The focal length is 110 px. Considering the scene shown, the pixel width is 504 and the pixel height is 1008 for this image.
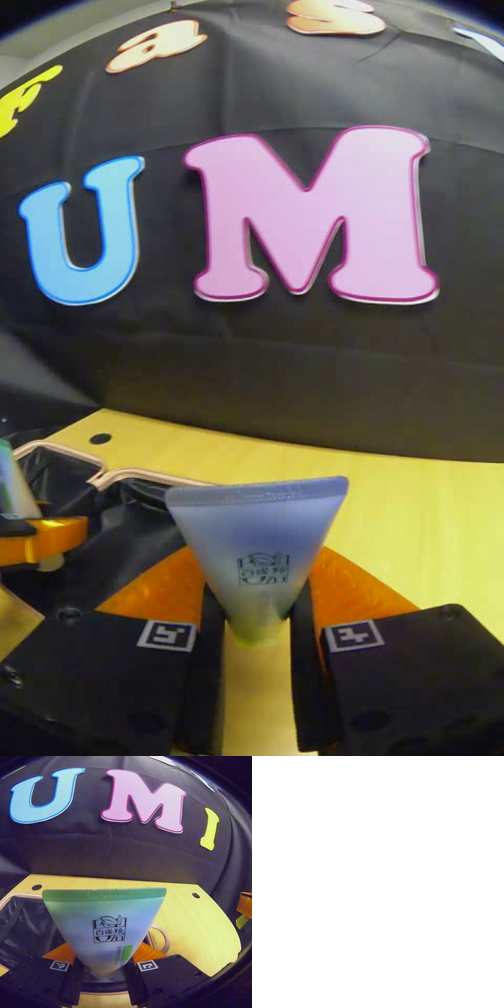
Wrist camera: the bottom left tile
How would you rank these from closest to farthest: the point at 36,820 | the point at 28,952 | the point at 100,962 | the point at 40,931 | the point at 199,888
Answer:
1. the point at 100,962
2. the point at 28,952
3. the point at 40,931
4. the point at 36,820
5. the point at 199,888

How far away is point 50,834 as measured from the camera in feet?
1.101

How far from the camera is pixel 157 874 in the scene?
1.931 feet

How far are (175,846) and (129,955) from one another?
529 millimetres

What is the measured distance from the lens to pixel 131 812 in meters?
0.340

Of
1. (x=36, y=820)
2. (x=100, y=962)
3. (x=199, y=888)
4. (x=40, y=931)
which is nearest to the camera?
(x=100, y=962)

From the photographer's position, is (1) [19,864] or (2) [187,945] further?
(1) [19,864]

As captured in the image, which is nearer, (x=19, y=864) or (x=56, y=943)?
(x=56, y=943)

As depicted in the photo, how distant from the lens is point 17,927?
0.559 feet

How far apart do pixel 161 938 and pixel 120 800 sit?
526 millimetres

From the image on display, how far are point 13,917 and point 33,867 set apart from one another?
14.53 inches

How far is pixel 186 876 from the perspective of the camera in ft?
2.059

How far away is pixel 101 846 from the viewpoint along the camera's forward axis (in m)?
0.428

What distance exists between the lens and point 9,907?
0.213 meters

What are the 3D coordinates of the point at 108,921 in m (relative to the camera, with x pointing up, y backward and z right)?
(-0.023, -0.052, -0.008)

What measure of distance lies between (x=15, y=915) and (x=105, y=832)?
0.464 meters

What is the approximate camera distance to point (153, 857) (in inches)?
19.97

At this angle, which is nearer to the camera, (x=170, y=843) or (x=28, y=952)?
(x=28, y=952)

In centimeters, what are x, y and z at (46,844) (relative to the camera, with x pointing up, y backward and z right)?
(19.0, -36.4, -33.0)

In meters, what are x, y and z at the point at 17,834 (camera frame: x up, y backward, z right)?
(0.252, -0.272, -0.464)

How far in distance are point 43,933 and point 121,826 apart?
47.0 centimetres

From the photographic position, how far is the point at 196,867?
58.8cm

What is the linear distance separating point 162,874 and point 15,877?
873 millimetres
